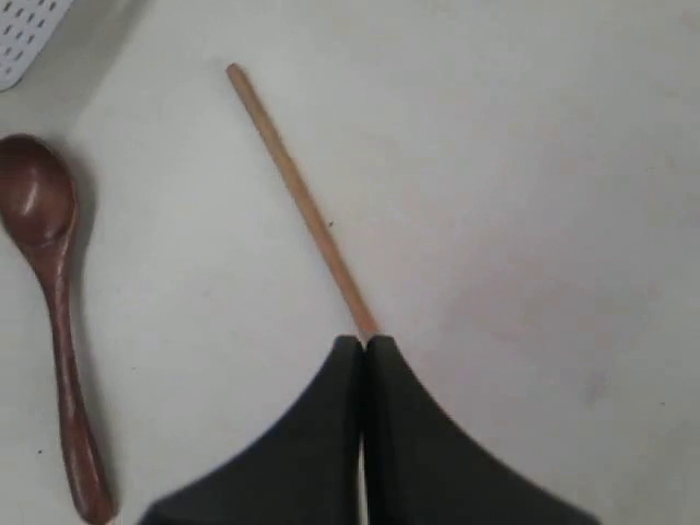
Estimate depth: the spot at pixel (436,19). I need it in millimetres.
Around 239 mm.

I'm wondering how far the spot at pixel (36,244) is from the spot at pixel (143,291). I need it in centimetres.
I get 4.8 cm.

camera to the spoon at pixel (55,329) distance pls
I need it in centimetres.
That's 24.4 cm.

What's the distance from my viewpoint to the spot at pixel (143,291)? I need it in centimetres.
Estimated at 25.0 cm.

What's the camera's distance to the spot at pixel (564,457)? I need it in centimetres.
25.0 cm from the camera.

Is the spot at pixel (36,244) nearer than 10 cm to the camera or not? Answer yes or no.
no

